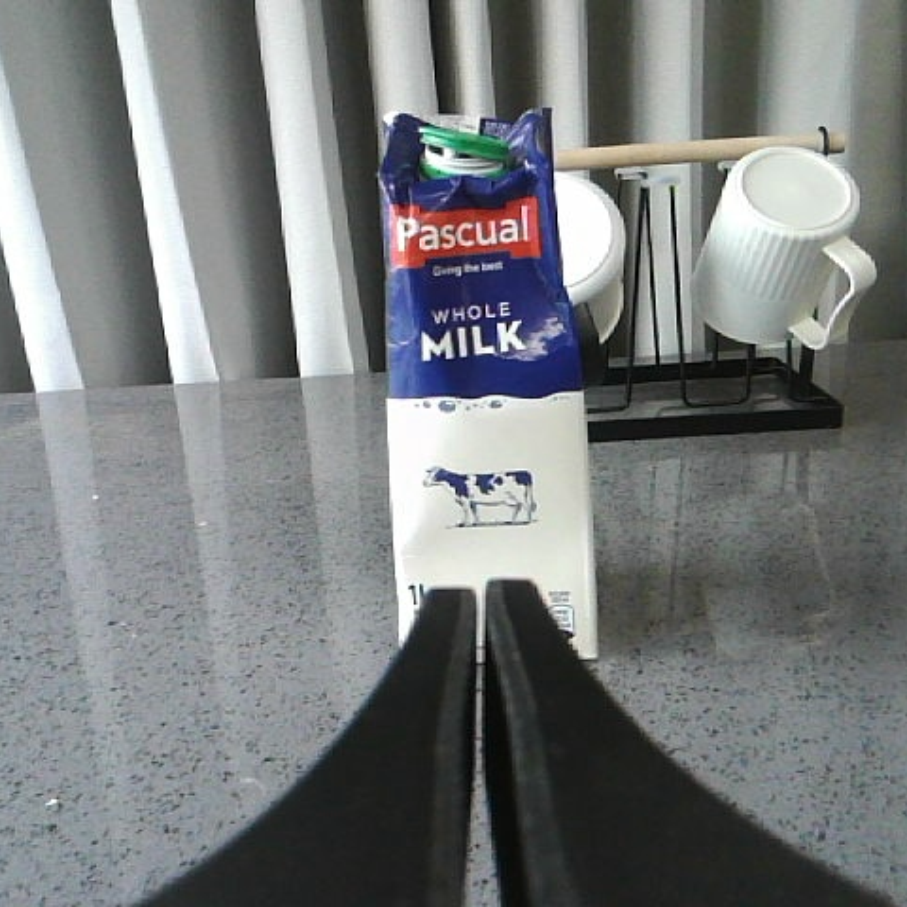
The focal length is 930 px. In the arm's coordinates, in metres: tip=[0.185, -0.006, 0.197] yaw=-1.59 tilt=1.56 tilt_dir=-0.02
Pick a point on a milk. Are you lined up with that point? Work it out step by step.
Milk: at (480, 399)
Where the gripper would land if lowered vertically: below the picture
Error right in the picture ~ -0.004 m
Error up in the picture ~ 0.195 m
Picture right, in the arm's axes = (cos(yaw), sin(yaw)) = (cos(-1.59), sin(-1.59)) = (-0.019, -1.000)
Picture up, in the arm's axes = (-sin(yaw), cos(yaw)) = (1.000, -0.019)
Move = error right * picture right + error up * picture up = -0.004 * (-0.019, -1.000) + 0.195 * (1.000, -0.019) = (0.195, 0.000) m
Target = tip + move = (0.185, -0.006) + (0.195, 0.000) = (0.380, -0.006) m
Length of the move = sqrt(0.195**2 + 0.000**2) = 0.195 m
Lined up (within 0.02 m)? 0.195 >= 0.02, so no
